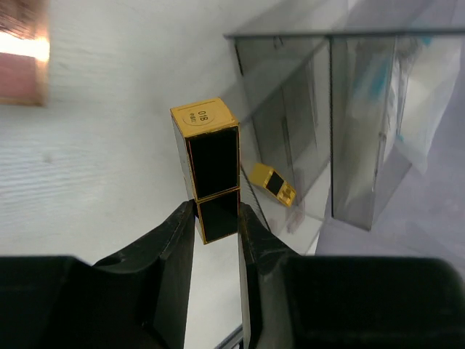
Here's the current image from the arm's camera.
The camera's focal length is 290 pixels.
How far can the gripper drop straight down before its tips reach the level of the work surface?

128 mm.

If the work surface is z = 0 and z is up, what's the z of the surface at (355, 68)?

126 mm.

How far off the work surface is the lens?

217 mm.

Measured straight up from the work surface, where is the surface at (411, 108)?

162 mm.

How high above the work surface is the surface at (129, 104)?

0 mm.

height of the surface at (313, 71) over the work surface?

84 mm.

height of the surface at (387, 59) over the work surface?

152 mm.

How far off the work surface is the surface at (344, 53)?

116 mm.

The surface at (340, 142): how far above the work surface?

111 mm.

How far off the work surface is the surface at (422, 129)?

177 mm.

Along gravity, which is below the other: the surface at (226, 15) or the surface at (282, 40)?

The surface at (226, 15).

